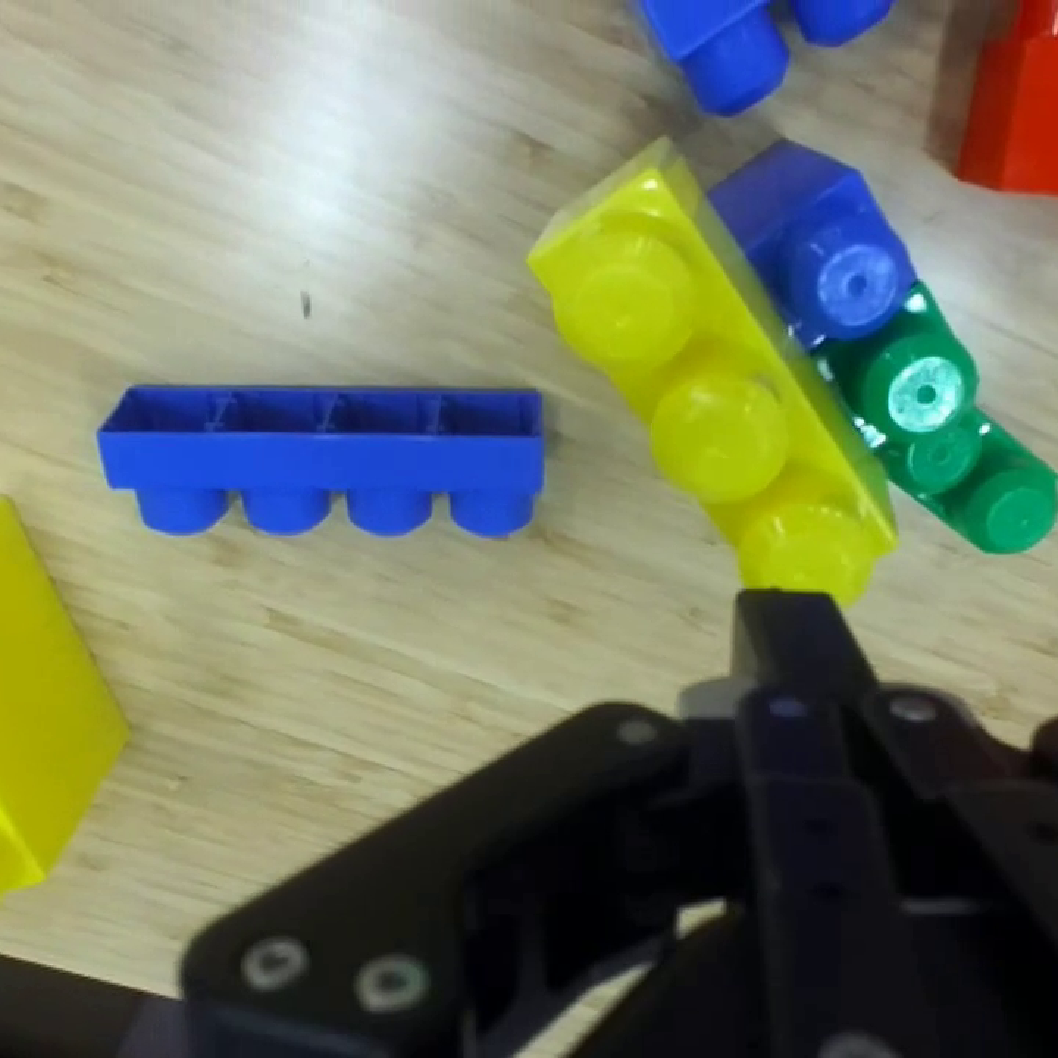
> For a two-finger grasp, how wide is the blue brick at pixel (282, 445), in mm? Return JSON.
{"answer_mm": 42}
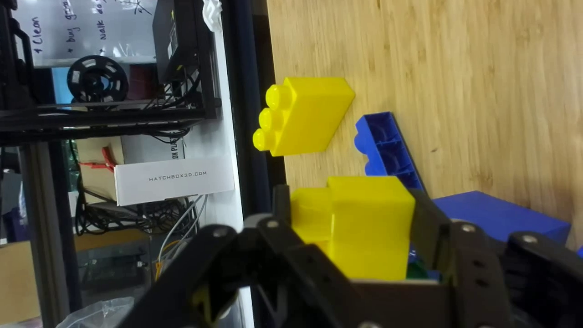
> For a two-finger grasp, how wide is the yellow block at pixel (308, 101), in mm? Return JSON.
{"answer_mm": 103}
